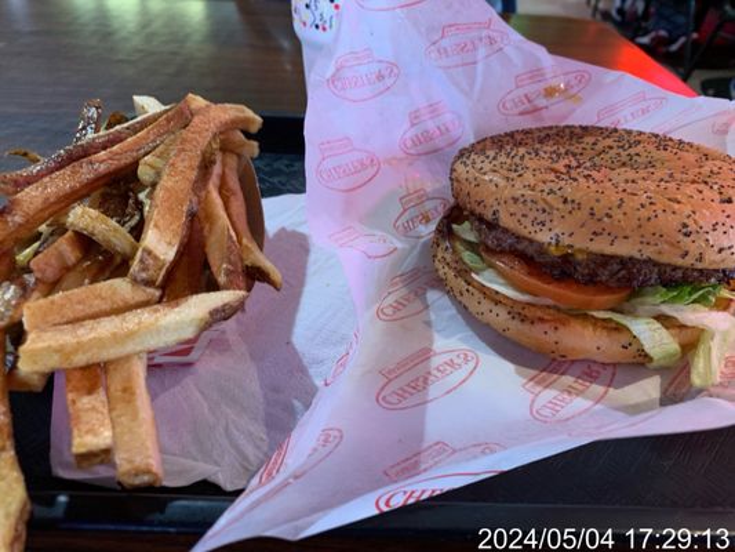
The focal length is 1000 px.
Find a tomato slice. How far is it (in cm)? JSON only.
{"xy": [552, 286], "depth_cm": 41.8}
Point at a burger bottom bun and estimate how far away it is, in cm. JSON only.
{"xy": [542, 319], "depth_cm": 41.7}
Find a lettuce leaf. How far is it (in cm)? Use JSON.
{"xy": [647, 337], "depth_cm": 41.1}
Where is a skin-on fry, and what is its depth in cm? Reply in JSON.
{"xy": [126, 333], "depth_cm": 34.5}
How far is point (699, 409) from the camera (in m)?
0.376
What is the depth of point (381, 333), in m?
0.439
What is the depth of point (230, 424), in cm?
39.3
